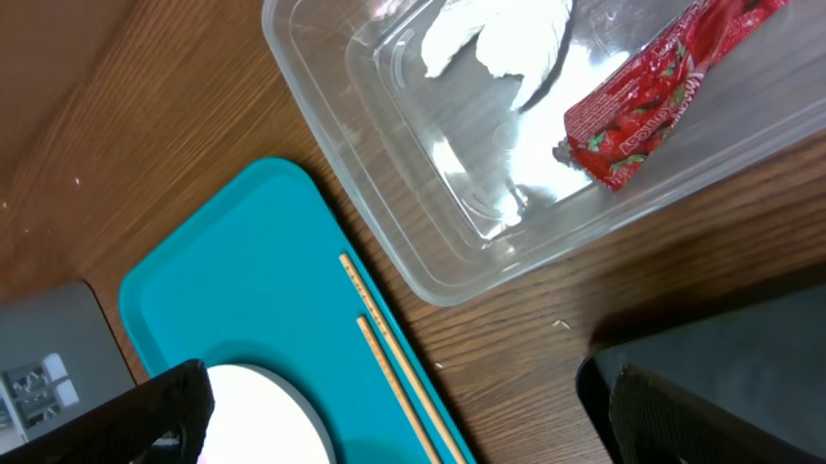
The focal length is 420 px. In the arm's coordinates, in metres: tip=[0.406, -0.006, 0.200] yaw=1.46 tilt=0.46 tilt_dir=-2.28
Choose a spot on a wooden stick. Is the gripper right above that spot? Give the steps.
Wooden stick: pixel (385, 333)
Where the gripper would land: (499, 266)
Error right in the image ≈ -0.102 m
Error up in the image ≈ -0.088 m
Image right, in the arm's axes = (cos(yaw), sin(yaw)) = (cos(1.46), sin(1.46)) = (0.111, 0.994)
Image up, in the arm's axes = (-sin(yaw), cos(yaw)) = (-0.994, 0.111)
Move = error right × image right + error up × image up = -0.102 × (0.111, 0.994) + (-0.088) × (-0.994, 0.111) = (0.076, -0.111) m
Target = tip + move = (0.406, -0.006) + (0.076, -0.111) = (0.482, -0.117) m
Length of the move = √(0.076² + (-0.111)²) = 0.135 m
Lined up (within 0.02 m)? 0.135 ≥ 0.02, so no
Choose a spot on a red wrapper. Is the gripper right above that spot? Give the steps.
Red wrapper: pixel (621, 121)
Where the gripper would land: (499, 266)
Error right in the image ≈ 0.051 m
Error up in the image ≈ 0.069 m
Image right, in the arm's axes = (cos(yaw), sin(yaw)) = (cos(1.46), sin(1.46)) = (0.111, 0.994)
Image up, in the arm's axes = (-sin(yaw), cos(yaw)) = (-0.994, 0.111)
Move = error right × image right + error up × image up = 0.051 × (0.111, 0.994) + 0.069 × (-0.994, 0.111) = (-0.063, 0.058) m
Target = tip + move = (0.406, -0.006) + (-0.063, 0.058) = (0.343, 0.052) m
Length of the move = √((-0.063)² + 0.058²) = 0.086 m
Lined up (within 0.02 m)? 0.086 ≥ 0.02, so no
